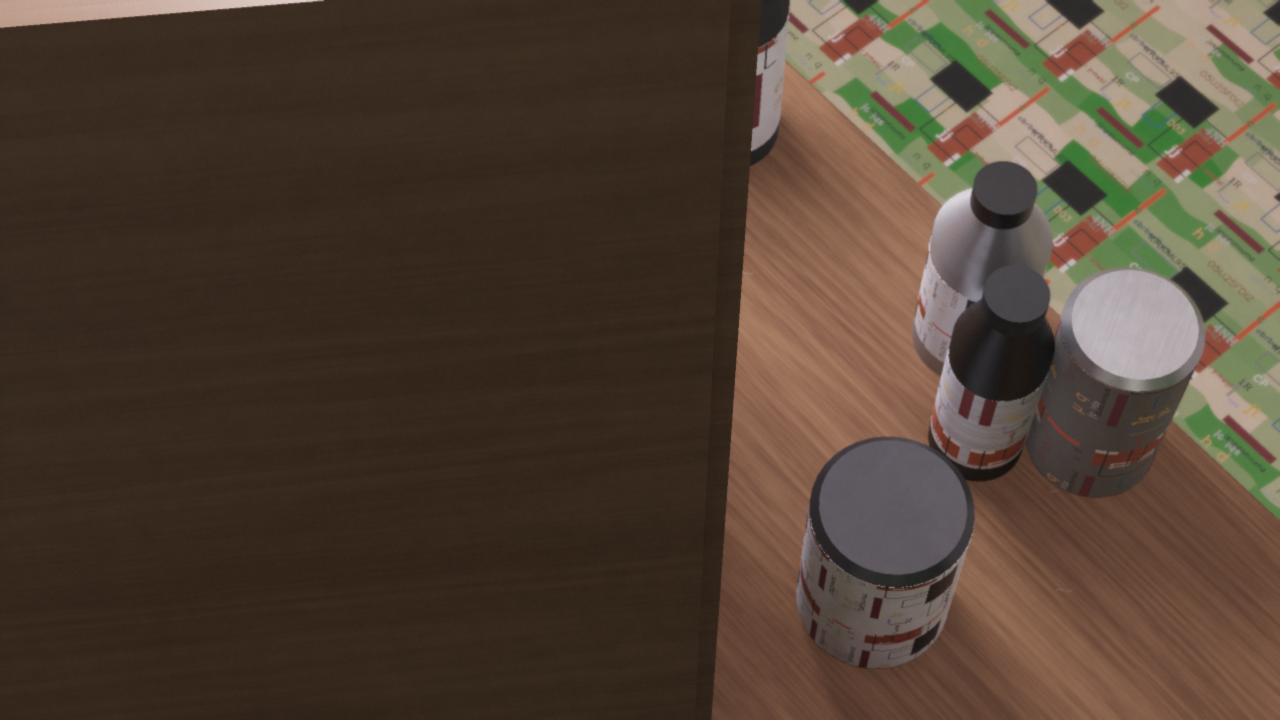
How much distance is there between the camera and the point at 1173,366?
3.266 ft

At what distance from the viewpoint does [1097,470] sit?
3.501 feet

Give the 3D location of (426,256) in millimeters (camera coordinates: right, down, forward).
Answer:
(-54, -26, 557)

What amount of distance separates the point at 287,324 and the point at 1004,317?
1.561 feet

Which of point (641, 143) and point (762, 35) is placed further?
point (762, 35)

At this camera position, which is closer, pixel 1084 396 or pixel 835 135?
pixel 1084 396

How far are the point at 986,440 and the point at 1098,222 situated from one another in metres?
1.233

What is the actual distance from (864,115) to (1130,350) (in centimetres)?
133.4

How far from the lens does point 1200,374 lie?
7.080 ft

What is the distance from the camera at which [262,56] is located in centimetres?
47.8

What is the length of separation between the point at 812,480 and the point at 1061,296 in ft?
3.791

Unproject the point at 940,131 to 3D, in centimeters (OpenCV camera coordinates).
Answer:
(31.6, -24.0, 229.9)

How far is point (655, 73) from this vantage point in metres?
0.499

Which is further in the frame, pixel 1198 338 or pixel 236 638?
pixel 1198 338

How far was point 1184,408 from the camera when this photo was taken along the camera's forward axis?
2.140 m

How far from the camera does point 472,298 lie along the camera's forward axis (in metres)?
0.578

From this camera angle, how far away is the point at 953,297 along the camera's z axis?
106.4cm
